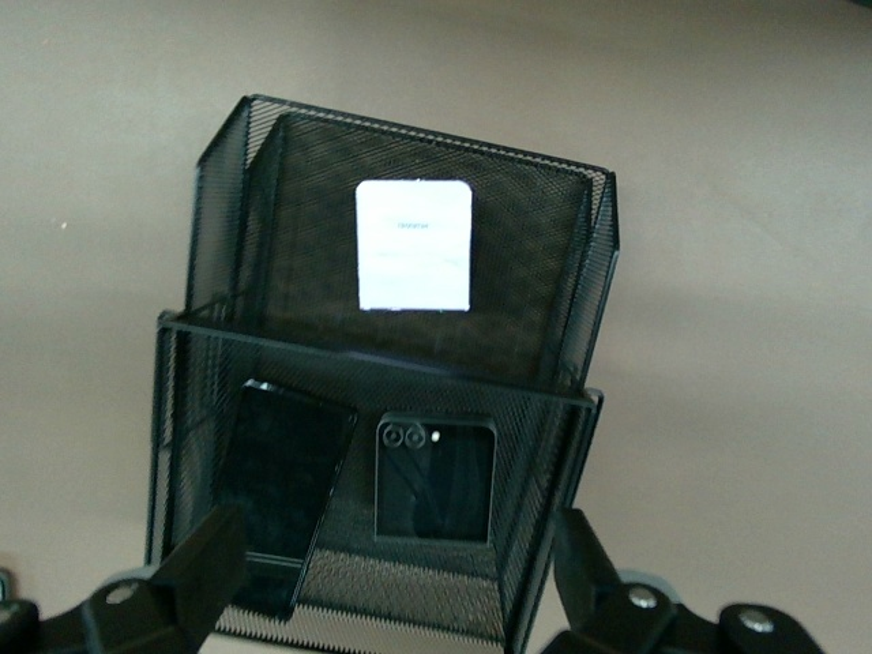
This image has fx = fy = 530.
Q1. Side offset from my fingertips to the squarish phone @ (435, 478)?
A1. Right: 1.0cm

Q2. Could you work out how far sideways the hand has to go to line up with the slim phone @ (284, 496)?
A2. Left: 8.4cm

Q3. Based on the hand-eye camera, up or down to aim at the pale phone @ (413, 244)?
A3. Up

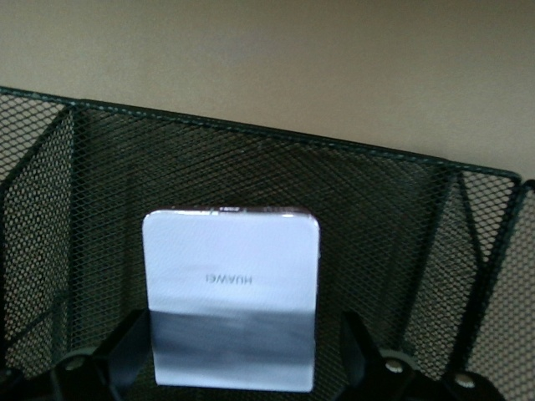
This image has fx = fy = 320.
Q4. Side offset from my fingertips to the pale phone?
A4. Left: 0.5cm

Q5. Based on the hand-eye camera, up or down to aim at the pale phone?
A5. Up

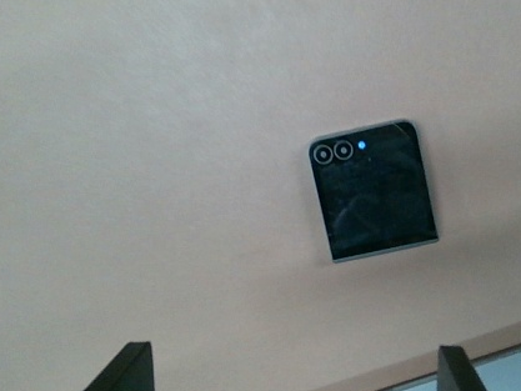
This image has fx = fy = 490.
Q6. Side offset from my fingertips to the phone?
A6. Right: 3.9cm

Q7. Based on the hand-eye camera, up or down to aim at the phone?
A7. Up

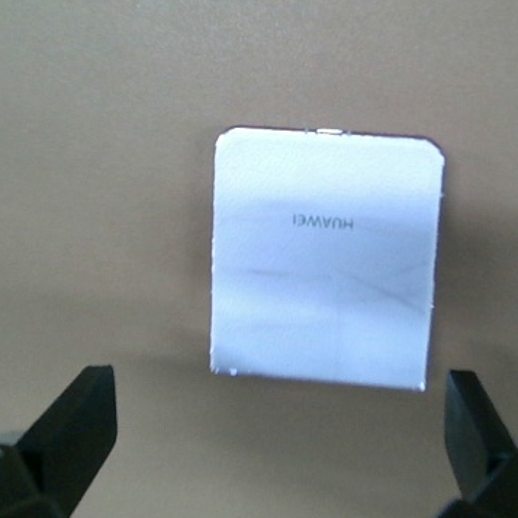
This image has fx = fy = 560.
Q8. Side offset from my fingertips to the lilac-white phone @ (324, 256)?
A8. Right: 1.1cm

Q9. Based on the hand-eye camera, up or down to aim at the lilac-white phone @ (324, 256)?
A9. Up

